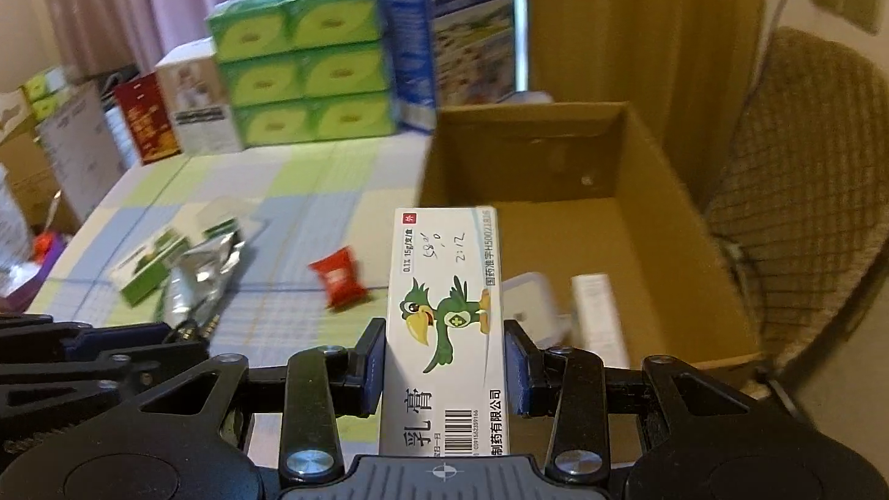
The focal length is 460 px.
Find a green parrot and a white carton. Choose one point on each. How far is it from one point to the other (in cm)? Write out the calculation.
Green parrot: pixel (453, 311), depth: about 13.4 cm
White carton: pixel (443, 406), depth: about 11.8 cm
Difference across the image: about 2.4 cm
Depth difference = 13.4 - 11.8 = 1.6 cm
Straight-line distance = sqrt(difference across the image^2 + depth difference^2) = sqrt(2.4^2 + 1.6^2) = 2.9 cm
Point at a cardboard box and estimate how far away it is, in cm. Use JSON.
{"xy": [585, 196], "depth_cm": 53.9}
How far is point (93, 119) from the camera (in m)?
1.180
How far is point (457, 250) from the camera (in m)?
0.147
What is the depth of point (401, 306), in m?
0.136
